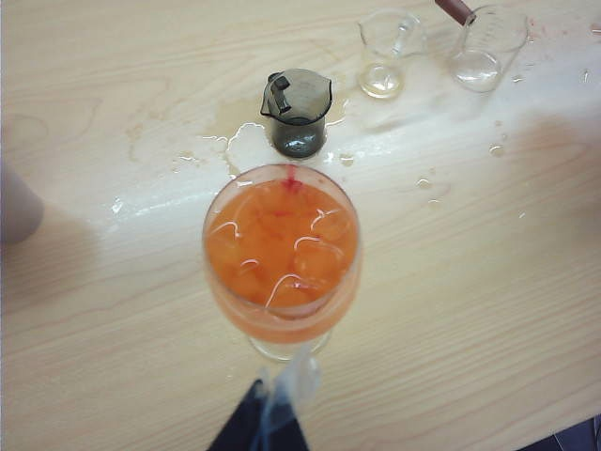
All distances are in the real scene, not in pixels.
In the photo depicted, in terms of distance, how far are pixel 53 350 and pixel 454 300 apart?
0.332 metres

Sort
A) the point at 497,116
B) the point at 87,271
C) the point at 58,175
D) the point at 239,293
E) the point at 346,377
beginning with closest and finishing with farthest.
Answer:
the point at 239,293 → the point at 346,377 → the point at 87,271 → the point at 58,175 → the point at 497,116

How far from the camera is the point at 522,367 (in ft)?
1.133

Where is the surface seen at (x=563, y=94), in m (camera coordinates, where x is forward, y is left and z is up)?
(0.451, -0.269, 0.139)

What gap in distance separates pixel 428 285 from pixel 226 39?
1.100ft

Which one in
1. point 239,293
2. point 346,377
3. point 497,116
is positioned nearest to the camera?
point 239,293

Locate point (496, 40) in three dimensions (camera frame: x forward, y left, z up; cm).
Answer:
(47.8, -20.9, 20.7)

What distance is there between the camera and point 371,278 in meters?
0.371

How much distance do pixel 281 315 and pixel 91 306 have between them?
24.2 cm

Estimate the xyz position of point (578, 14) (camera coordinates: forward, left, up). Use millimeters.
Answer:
(496, -315, 247)

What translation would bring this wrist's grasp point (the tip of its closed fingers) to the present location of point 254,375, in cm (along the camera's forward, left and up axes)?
(24.4, 3.4, -8.0)

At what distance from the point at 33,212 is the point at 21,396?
0.150 metres

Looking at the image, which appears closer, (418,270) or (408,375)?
(408,375)

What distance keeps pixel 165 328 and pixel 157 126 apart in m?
0.200

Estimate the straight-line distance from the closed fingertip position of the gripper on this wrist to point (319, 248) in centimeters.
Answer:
10.2

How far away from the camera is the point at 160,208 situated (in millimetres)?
391

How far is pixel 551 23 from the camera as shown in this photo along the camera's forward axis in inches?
19.26

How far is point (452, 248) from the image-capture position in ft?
1.258

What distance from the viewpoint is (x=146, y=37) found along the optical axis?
467 millimetres

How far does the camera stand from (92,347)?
1.129 ft

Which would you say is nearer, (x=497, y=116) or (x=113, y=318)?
(x=113, y=318)

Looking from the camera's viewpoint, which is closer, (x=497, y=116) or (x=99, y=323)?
(x=99, y=323)

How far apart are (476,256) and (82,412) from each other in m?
0.346

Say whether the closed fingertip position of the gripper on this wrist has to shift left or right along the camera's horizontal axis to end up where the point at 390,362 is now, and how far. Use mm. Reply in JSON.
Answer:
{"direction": "right", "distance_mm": 75}

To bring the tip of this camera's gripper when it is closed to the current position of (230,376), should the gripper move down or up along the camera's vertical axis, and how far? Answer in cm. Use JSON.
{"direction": "down", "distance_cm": 8.0}

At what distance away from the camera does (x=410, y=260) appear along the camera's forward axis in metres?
0.378

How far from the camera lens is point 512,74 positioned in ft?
1.507
